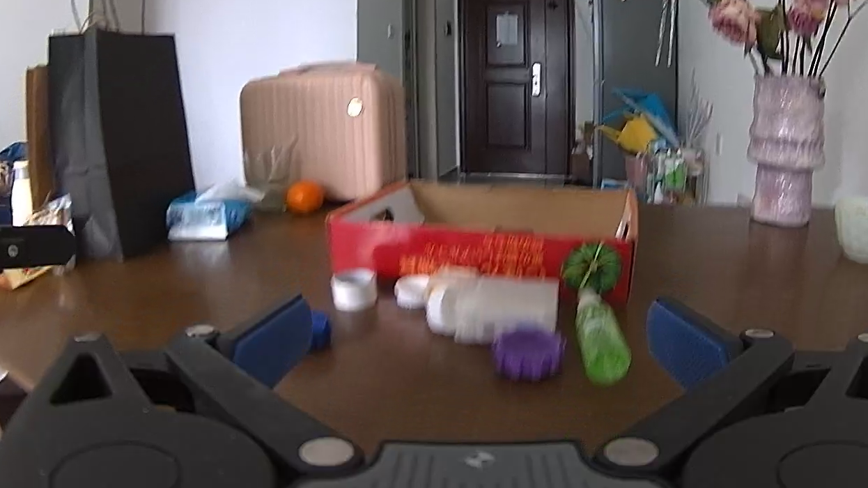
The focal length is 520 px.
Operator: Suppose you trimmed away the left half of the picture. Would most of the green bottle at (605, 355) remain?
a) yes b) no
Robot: a)
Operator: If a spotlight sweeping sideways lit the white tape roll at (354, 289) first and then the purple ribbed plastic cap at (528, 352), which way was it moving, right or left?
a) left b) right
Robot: b)
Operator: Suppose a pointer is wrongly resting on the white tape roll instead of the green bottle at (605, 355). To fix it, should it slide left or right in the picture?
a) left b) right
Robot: b)
